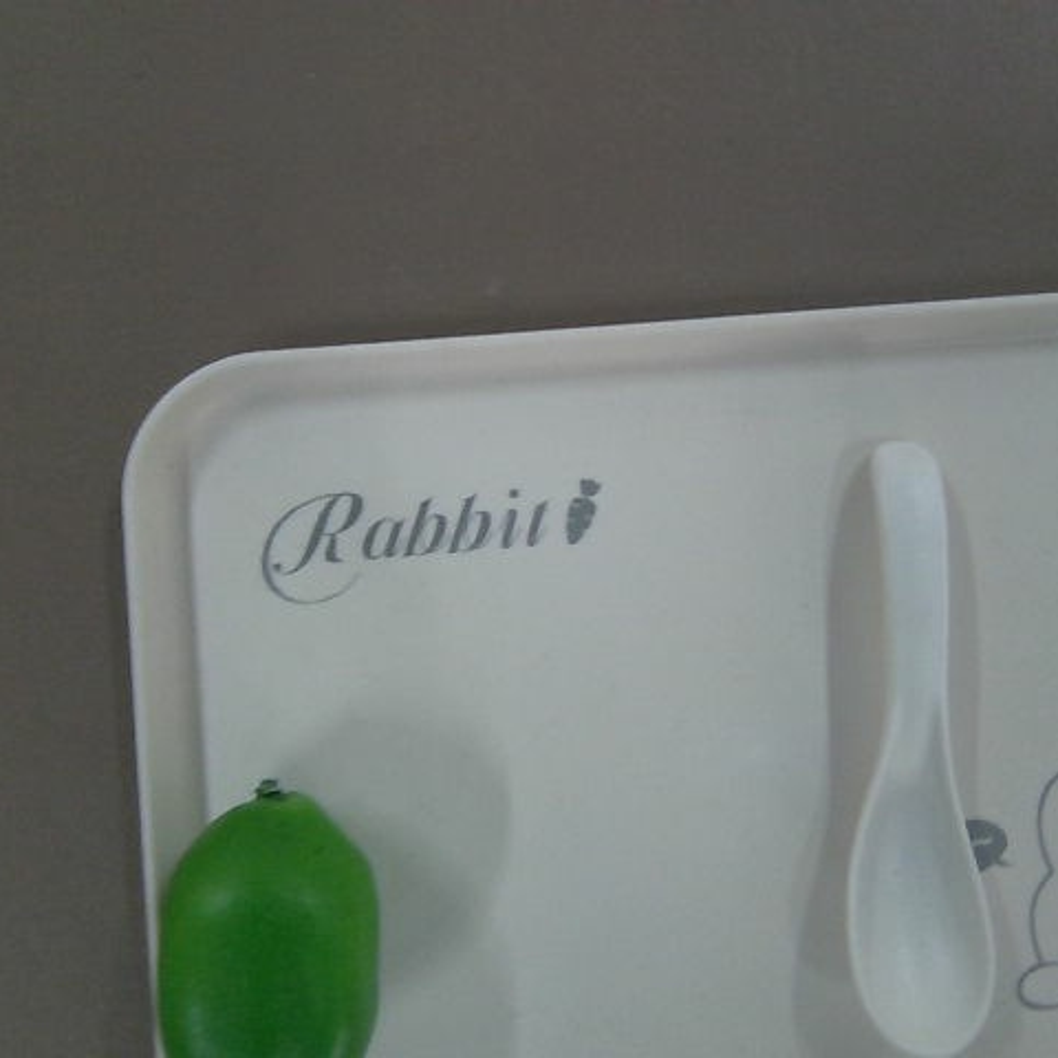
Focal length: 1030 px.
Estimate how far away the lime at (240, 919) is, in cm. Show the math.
True size ≈ 4.9 cm
Endpoints: (159, 919), (380, 919)
Size in pixels = 380 − 159 = 221 px
Depth = focal length × true size ÷ size in pixels = 1030 × 4.9 ÷ 221 = 22.8 cm
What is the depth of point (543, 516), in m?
0.266
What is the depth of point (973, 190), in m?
0.274
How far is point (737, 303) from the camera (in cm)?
27.0
